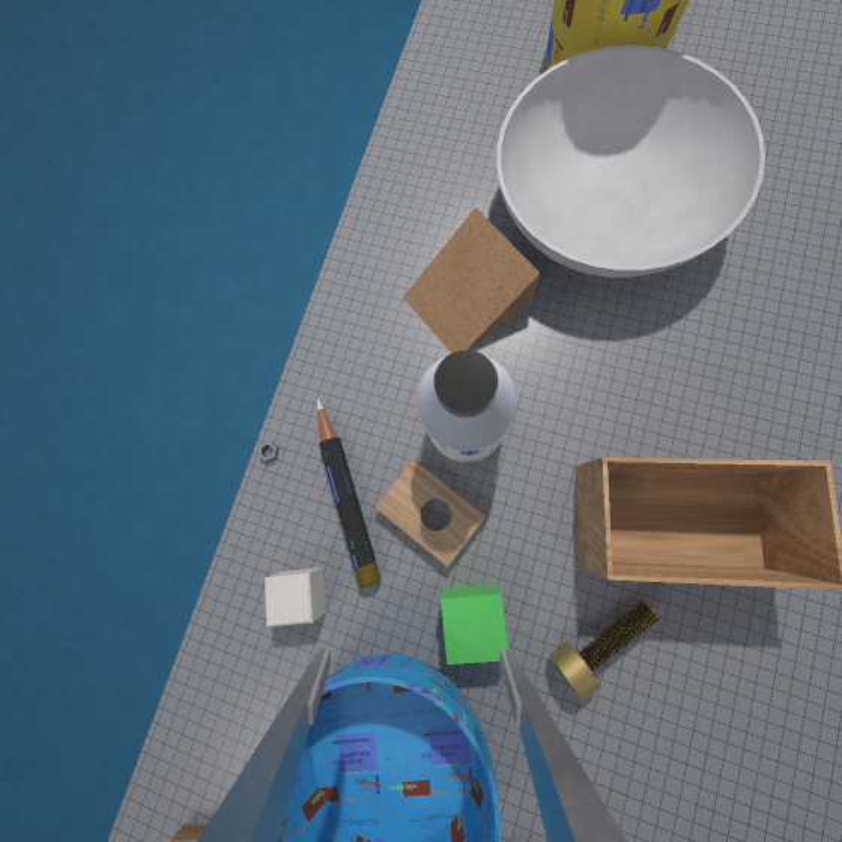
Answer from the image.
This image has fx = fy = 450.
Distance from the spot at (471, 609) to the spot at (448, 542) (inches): 1.8
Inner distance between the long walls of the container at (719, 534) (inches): 2.4
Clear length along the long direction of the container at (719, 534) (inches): 4.4
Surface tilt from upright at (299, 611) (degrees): 90
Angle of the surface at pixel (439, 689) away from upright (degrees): 2
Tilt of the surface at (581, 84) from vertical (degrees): 26
